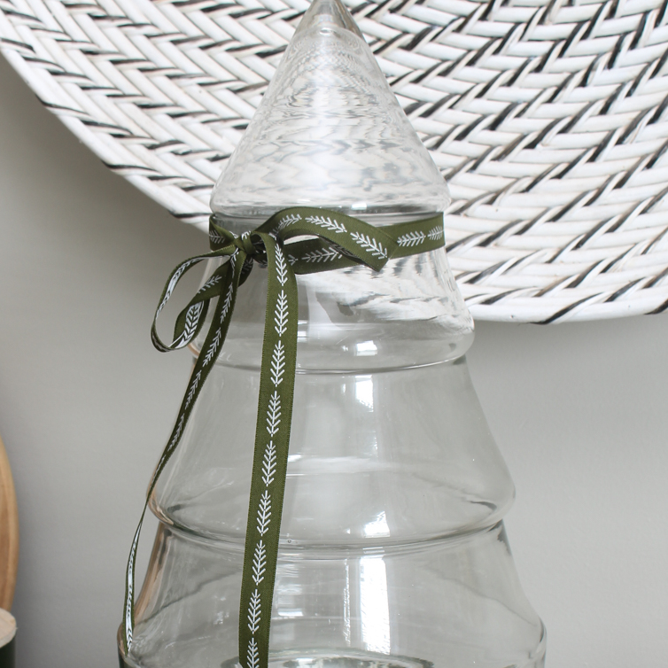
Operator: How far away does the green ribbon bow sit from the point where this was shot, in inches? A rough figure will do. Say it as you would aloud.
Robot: Thirty-one inches.
